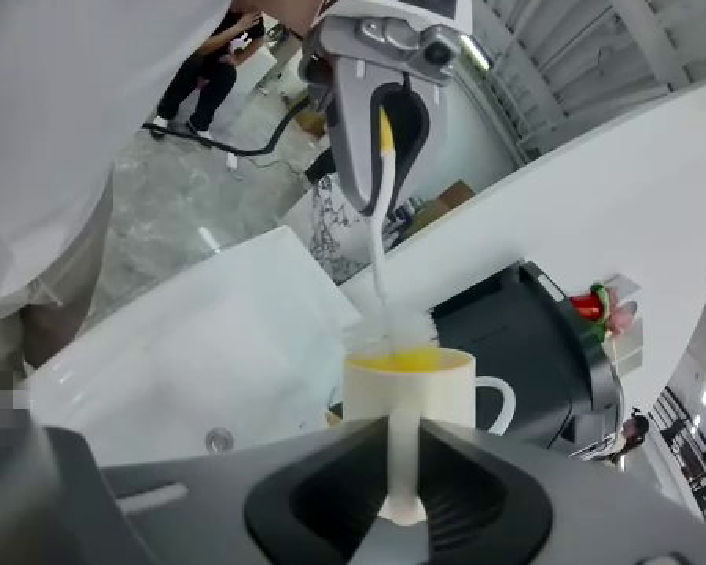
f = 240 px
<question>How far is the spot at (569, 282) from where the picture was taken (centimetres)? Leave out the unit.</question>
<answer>127.2</answer>
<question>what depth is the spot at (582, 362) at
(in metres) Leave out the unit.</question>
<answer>0.335</answer>
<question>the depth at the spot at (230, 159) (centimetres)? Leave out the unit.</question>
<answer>190.2</answer>
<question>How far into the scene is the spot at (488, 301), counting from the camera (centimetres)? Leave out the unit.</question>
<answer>71.7</answer>
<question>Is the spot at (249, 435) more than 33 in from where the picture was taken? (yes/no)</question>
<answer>No.</answer>
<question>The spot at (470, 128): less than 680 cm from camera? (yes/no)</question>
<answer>Yes.</answer>
